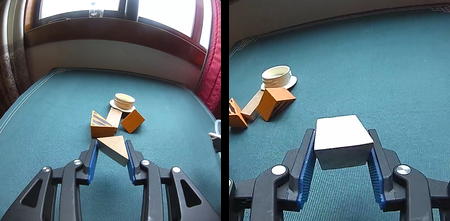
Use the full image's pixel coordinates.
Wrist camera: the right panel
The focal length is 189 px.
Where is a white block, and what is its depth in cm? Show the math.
Location: (341, 142)
Edge pixels: (314, 145), (372, 138)
Span in the image = sqrt((372 - 314)^2 + (145 - 138)^2) = 58 px
Physical span ≈ 3.2 cm
Distance = focal length * physical span / span in the image = 189 * 3.2 / 58 = 10.4 cm
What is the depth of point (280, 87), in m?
0.29
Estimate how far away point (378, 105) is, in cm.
23.5
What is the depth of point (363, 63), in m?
0.31
